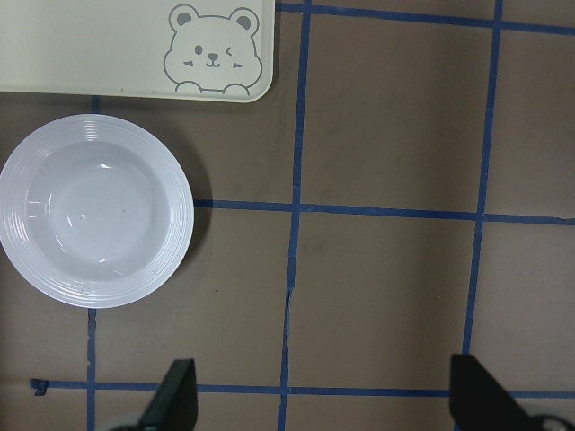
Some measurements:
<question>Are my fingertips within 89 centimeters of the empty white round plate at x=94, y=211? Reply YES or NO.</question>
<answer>YES.</answer>
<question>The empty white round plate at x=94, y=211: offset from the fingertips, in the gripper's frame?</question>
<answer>Left: 24.6 centimeters / up: 3.2 centimeters / forward: 34.2 centimeters.</answer>
